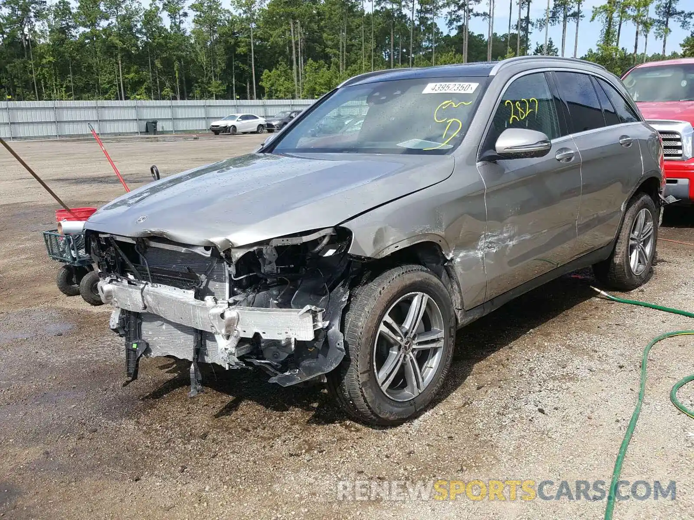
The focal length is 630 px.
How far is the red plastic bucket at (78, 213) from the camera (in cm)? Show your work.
Edge pixels: (55, 212), (96, 210)
Actual span ≈ 36.9 cm
Span in pixels = sqrt((96 - 55)^2 + (212 - 210)^2) = 41 px
Distance = focal length * actual span / span in pixels = 630 * 36.9 / 41 = 567.0 cm
